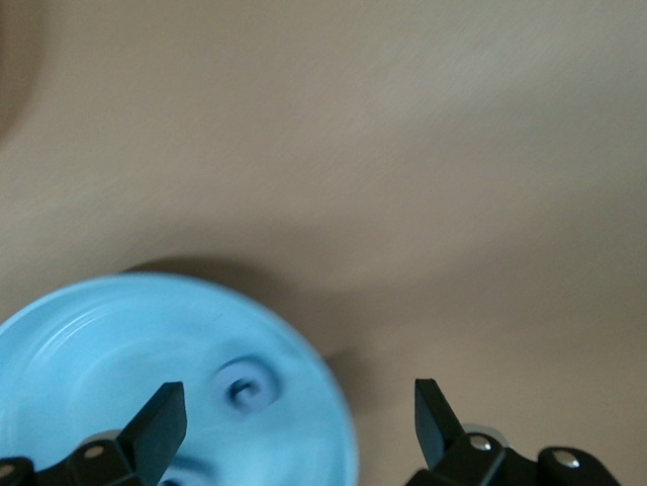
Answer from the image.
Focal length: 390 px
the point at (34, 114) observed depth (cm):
18.9
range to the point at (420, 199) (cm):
19.9
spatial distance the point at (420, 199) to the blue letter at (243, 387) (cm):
13.5
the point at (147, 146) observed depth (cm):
19.3
